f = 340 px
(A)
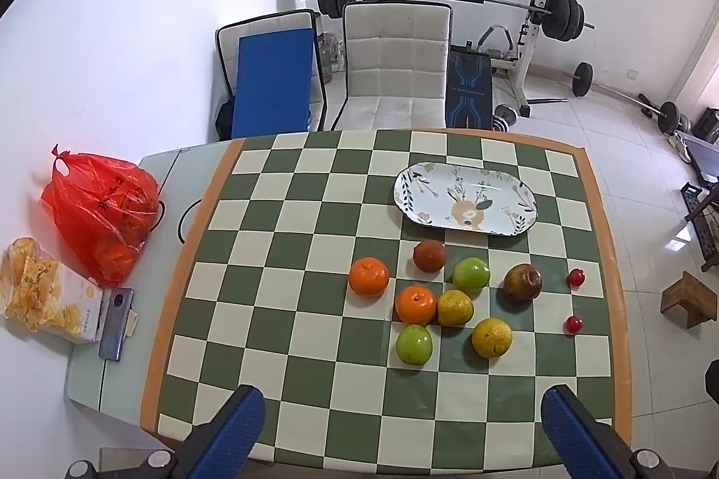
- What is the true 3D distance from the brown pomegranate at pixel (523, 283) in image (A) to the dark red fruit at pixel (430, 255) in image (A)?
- About 15.8 centimetres apart.
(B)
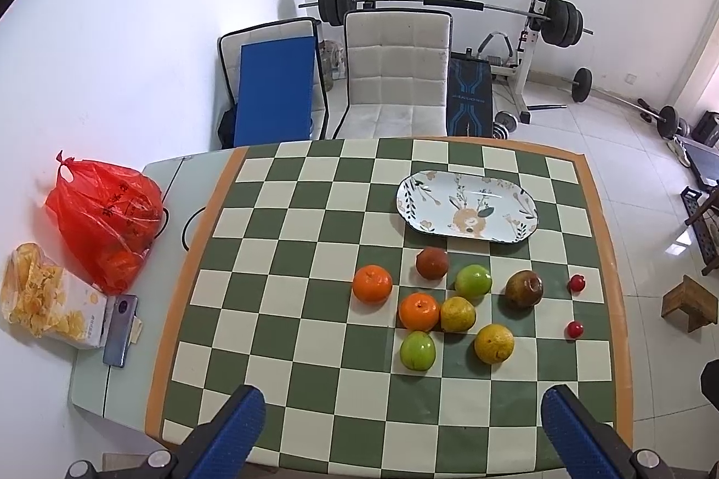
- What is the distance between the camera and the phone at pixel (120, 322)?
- I'd say 53.3 centimetres.
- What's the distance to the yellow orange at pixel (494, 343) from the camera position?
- It's 48.5 centimetres away.
